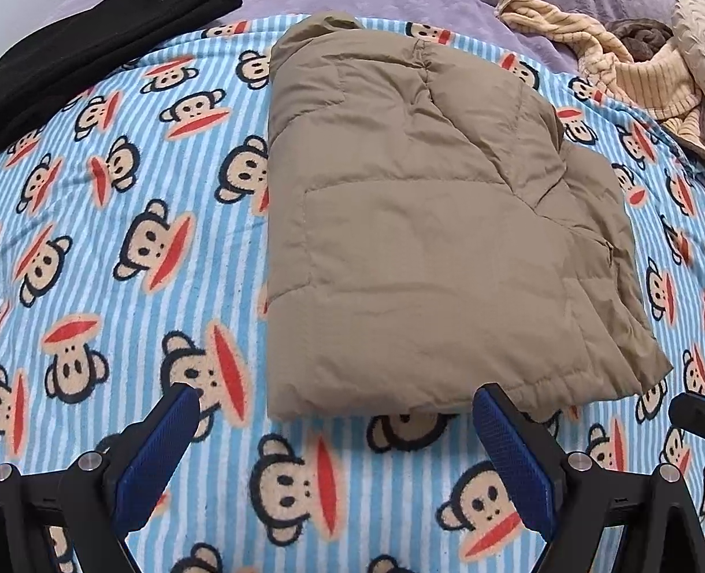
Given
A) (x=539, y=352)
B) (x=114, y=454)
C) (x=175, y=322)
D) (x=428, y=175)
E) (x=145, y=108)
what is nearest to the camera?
(x=114, y=454)

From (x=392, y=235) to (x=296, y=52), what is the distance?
20.6cm

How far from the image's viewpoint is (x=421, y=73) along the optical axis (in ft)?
0.786

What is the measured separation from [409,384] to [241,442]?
14.4 cm

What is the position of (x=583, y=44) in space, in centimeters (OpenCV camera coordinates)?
(45.3, -46.4, 45.8)

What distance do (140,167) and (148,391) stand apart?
21.9cm

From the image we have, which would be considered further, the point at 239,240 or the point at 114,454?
the point at 239,240

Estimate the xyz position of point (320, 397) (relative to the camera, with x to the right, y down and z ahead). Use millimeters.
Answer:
(-16, 56, 173)

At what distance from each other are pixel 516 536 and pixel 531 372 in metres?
0.165

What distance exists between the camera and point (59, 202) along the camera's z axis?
27.9cm

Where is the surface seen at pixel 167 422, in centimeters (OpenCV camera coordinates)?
(-5.2, 3.8, 8.5)

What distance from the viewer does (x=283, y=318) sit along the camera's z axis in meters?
0.194

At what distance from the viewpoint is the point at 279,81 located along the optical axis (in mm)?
264

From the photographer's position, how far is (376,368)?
164 millimetres

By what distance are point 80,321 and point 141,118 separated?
0.235 meters

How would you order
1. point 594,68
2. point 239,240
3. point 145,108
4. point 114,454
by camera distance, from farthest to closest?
point 594,68 → point 145,108 → point 239,240 → point 114,454

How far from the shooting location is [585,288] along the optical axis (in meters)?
0.184

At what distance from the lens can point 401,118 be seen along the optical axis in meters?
0.221

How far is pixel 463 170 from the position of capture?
0.208 meters

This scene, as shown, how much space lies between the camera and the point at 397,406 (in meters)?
0.164

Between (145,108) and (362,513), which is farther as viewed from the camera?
(145,108)

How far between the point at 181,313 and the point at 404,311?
184 millimetres
